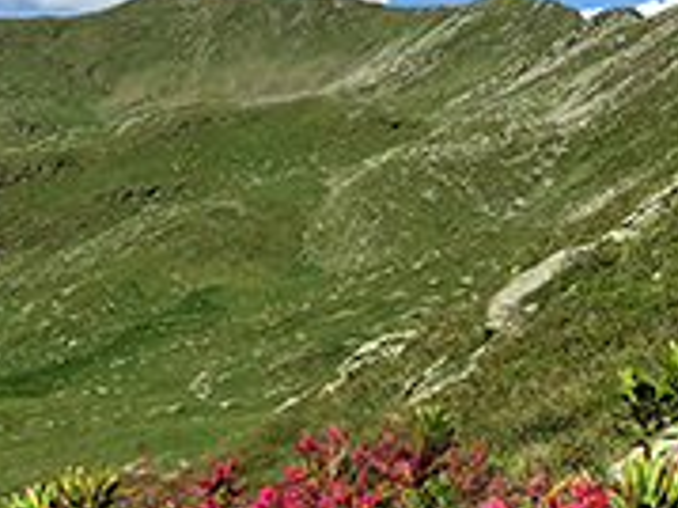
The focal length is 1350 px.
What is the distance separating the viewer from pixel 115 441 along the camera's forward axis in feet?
161

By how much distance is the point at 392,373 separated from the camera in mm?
36741

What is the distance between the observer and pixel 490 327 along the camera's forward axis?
1365 inches

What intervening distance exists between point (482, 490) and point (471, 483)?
5.55 ft

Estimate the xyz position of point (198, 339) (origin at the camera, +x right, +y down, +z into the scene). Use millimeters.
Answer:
(-8041, 4672, 75056)

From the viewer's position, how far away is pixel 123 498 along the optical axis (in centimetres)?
574

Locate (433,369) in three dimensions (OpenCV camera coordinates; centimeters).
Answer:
(172, 264, 3338)

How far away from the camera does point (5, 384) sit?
3020 inches

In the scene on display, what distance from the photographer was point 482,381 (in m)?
28.0

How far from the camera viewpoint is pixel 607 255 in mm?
37695

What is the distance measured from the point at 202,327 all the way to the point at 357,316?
17953mm

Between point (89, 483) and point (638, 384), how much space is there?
2.36 meters

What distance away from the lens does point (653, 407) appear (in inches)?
252

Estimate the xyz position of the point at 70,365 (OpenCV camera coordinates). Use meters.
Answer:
(-15.66, 6.55, 77.72)

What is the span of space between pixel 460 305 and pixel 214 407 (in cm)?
1069

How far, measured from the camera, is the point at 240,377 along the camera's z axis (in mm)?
56674

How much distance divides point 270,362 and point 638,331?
104 feet

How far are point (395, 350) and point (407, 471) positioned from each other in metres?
34.6
